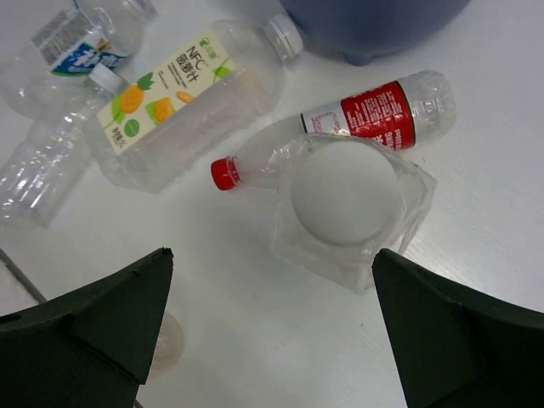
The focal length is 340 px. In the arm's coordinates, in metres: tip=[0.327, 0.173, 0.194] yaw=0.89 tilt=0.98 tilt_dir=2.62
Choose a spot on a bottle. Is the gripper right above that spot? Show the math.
Bottle: at (409, 110)
Spot straight below the gripper: (318, 249)
Error right in the picture: about 0.085 m
Error up in the picture: about 0.118 m
Picture right, in the arm's axes = (cos(yaw), sin(yaw)) = (cos(0.89), sin(0.89)) = (0.629, 0.777)
Picture up, in the arm's axes = (-sin(yaw), cos(yaw)) = (-0.777, 0.629)
Move = error right * picture right + error up * picture up = 0.085 * (0.629, 0.777) + 0.118 * (-0.777, 0.629) = (-0.038, 0.140) m
Target = tip + move = (0.327, 0.173) + (-0.038, 0.140) = (0.289, 0.313) m
Length of the move = sqrt((-0.038)^2 + 0.140^2) = 0.145 m
Lined up (within 0.02 m)? 0.145 >= 0.02, so no
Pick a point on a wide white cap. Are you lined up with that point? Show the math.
Wide white cap: at (282, 31)
Spot straight below the gripper: (318, 249)
Error right in the picture: about -0.024 m
Error up in the picture: about 0.204 m
Picture right, in the arm's axes = (cos(yaw), sin(yaw)) = (cos(0.89), sin(0.89)) = (0.629, 0.777)
Picture up, in the arm's axes = (-sin(yaw), cos(yaw)) = (-0.777, 0.629)
Move = error right * picture right + error up * picture up = -0.024 * (0.629, 0.777) + 0.204 * (-0.777, 0.629) = (-0.174, 0.110) m
Target = tip + move = (0.327, 0.173) + (-0.174, 0.110) = (0.153, 0.283) m
Length of the move = sqrt((-0.174)^2 + 0.110^2) = 0.206 m
Lined up (within 0.02 m)? 0.206 >= 0.02, so no
